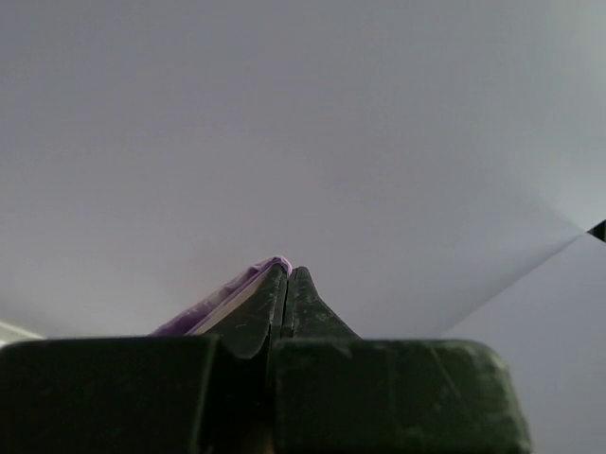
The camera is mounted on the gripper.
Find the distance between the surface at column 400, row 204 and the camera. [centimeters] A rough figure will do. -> 65 centimeters.
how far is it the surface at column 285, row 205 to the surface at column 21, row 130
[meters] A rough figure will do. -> 0.34 meters.
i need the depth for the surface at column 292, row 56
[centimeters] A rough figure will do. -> 45 centimeters.
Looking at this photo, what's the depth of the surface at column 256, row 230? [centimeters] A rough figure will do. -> 59 centimeters.
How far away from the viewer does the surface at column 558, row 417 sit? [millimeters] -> 728 millimeters.
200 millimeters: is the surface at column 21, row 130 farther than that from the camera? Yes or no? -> Yes.
